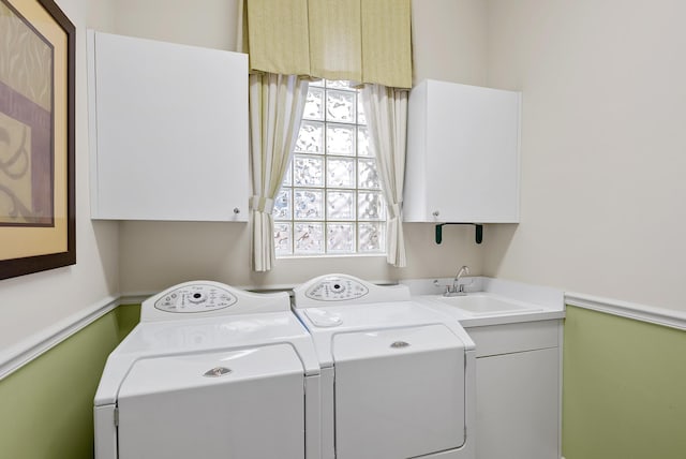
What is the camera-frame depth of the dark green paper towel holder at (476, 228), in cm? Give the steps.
Edges: (434, 233), (483, 233)
True span across the view ≈ 33.7 cm
Apparent span = 483 - 434 = 49 px
Focal length ≈ 350 px
Depth = focal length × true span / apparent span = 350 × 33.7 / 49 = 240.7 cm
